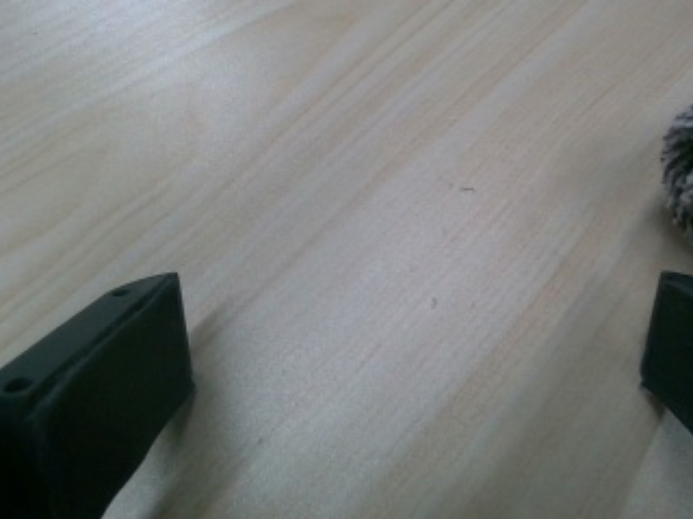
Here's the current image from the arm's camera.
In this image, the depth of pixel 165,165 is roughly 4.9 in.
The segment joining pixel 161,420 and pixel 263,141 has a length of 3.0 in.
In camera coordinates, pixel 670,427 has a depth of 3.6 in.
